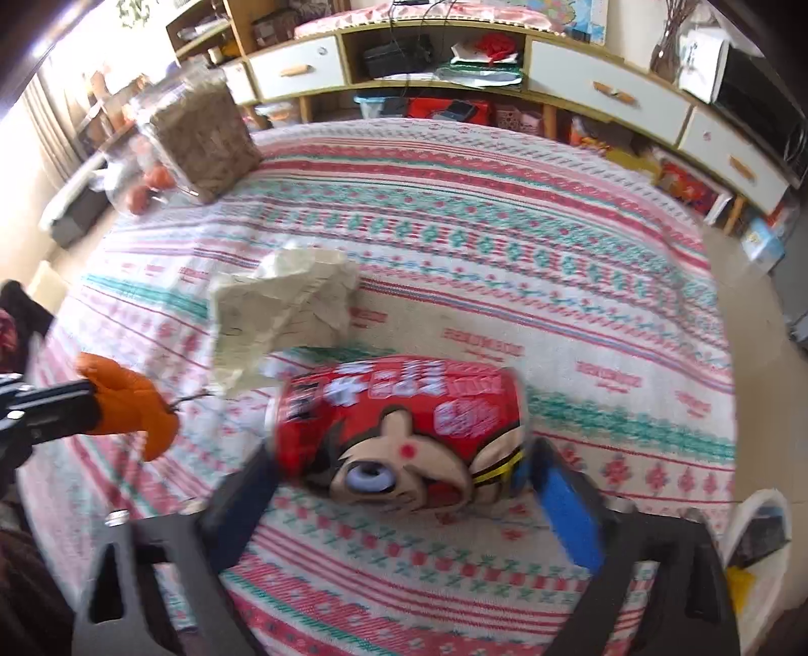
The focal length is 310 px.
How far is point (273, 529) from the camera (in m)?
0.114
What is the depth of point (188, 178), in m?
0.198
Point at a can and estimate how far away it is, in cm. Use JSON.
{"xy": [397, 431], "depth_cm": 8.5}
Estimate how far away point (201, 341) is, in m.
0.161
